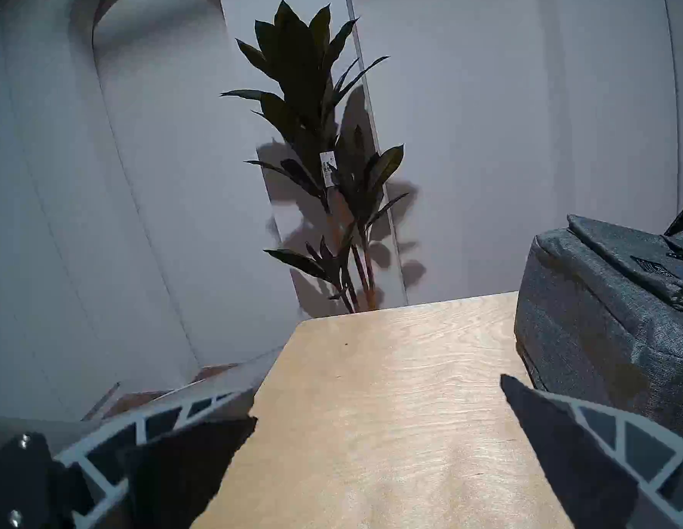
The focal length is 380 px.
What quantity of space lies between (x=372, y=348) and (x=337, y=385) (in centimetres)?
8.9

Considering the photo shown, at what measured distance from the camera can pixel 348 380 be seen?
0.494 metres

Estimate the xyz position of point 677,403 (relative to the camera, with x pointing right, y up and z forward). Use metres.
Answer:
(0.205, -0.085, 0.182)

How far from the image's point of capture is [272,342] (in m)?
2.131

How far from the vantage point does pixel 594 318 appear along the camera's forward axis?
0.854 ft

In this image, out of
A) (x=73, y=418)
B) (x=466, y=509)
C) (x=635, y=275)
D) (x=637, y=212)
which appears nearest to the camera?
(x=635, y=275)

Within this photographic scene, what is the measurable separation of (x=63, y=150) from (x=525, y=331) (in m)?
2.132

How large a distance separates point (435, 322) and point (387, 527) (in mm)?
346

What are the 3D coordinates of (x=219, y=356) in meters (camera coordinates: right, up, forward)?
(-0.728, -0.537, 2.222)

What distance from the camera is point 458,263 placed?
71.55 inches

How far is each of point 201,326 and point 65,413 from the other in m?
0.823

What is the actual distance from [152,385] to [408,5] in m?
2.367

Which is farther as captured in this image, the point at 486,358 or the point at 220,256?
the point at 220,256

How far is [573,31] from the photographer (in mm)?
1255

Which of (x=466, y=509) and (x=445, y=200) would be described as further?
(x=445, y=200)

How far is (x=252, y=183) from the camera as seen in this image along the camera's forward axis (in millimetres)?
1836

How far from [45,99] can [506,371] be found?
2.230m

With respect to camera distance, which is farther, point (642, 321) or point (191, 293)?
point (191, 293)

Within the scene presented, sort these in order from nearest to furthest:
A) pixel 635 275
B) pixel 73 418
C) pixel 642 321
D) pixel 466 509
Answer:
pixel 642 321 → pixel 635 275 → pixel 466 509 → pixel 73 418

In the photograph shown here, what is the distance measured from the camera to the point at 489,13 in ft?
4.764

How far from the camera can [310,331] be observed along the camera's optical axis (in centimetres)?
65.7

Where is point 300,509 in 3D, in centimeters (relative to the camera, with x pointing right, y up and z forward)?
(-4.2, -22.3, 31.9)

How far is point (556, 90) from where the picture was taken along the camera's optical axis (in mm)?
1437
